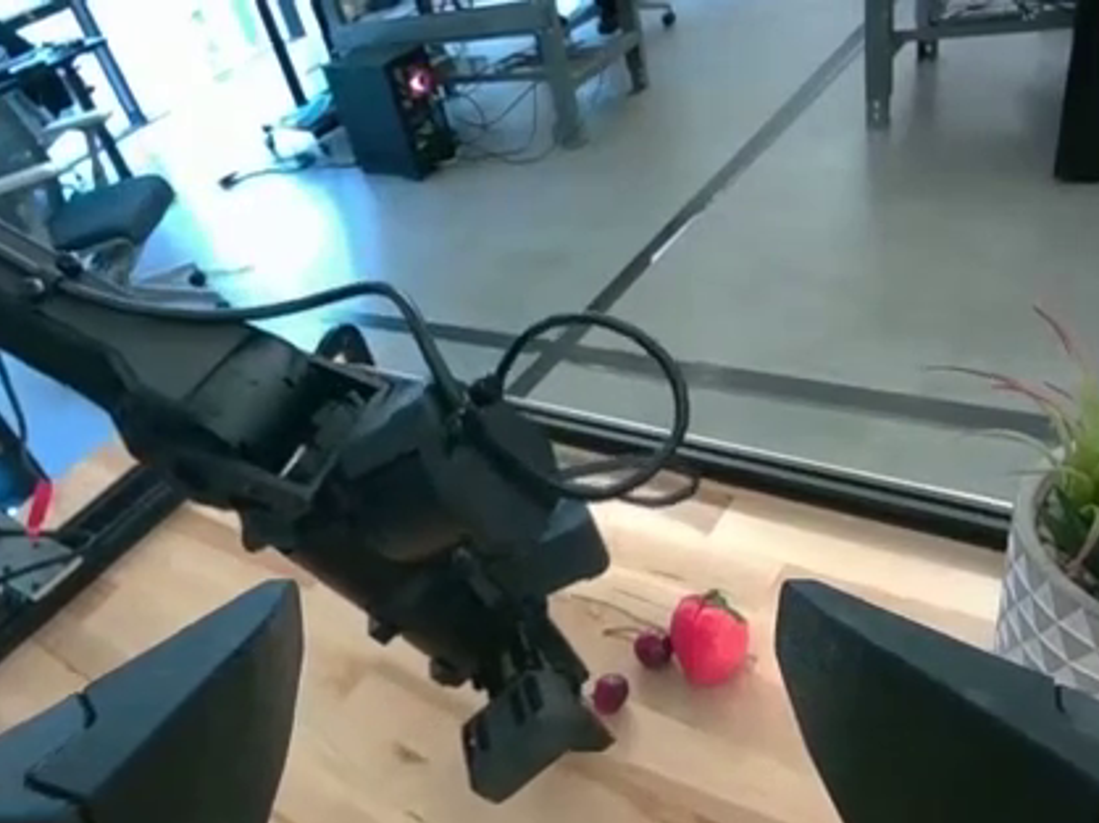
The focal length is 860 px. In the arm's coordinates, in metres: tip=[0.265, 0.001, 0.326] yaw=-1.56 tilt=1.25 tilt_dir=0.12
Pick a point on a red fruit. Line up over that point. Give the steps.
Red fruit: pixel (703, 640)
Spot straight below the gripper: below the image
Error right in the image ≈ 0.019 m
Error up in the image ≈ 0.232 m
Image right, in the arm's axes = (cos(yaw), sin(yaw)) = (cos(-1.56), sin(-1.56)) = (0.011, -1.000)
Image up, in the arm's axes = (-sin(yaw), cos(yaw)) = (1.000, 0.011)
Move = error right * image right + error up * image up = 0.019 * (0.011, -1.000) + 0.232 * (1.000, 0.011) = (0.232, -0.016) m
New position = tip + move = (0.265, 0.001) + (0.232, -0.016) = (0.497, -0.015) m
Length of the move = sqrt(0.232^2 + (-0.016)^2) = 0.233 m
Lined up before the move (within 0.02 m)? 0.233 >= 0.02, so no
